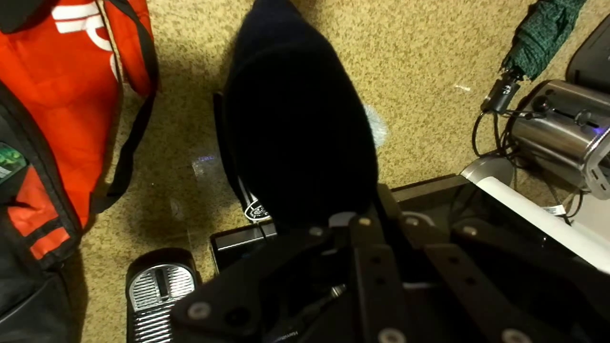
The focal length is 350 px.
(1) How far from the surface at (317, 286) is the surface at (180, 29)?
Solution: 15.0 inches
(2) So how far is the surface at (77, 174) from the surface at (465, 31)?
Solution: 23.0 inches
(3) Length of the straight line joining the surface at (143, 316) and the surface at (570, 47)?
Solution: 35.2 inches
